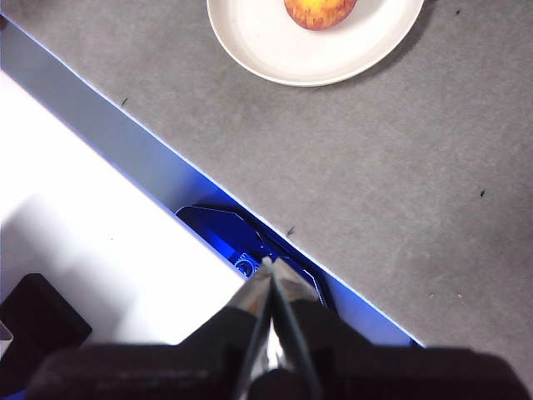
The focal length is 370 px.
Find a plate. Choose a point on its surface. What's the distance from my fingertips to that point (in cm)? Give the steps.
Where the fingertips would meet: at (272, 271), depth ≈ 13.4 cm
Plate: at (275, 46), depth ≈ 36.4 cm
Forward = object depth - fingertip depth = 36.4 - 13.4 = 23.0 cm
Right of the fingertips ≈ 0.2 cm
Down from the fingertips ≈ -17.3 cm
Straight-line distance = √(forward² + right² + down²) = √(23.0² + 0.2² + (-17.3)²) = 28.8 cm
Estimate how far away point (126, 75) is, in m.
0.390
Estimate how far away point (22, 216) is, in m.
0.391
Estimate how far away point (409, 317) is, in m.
0.309
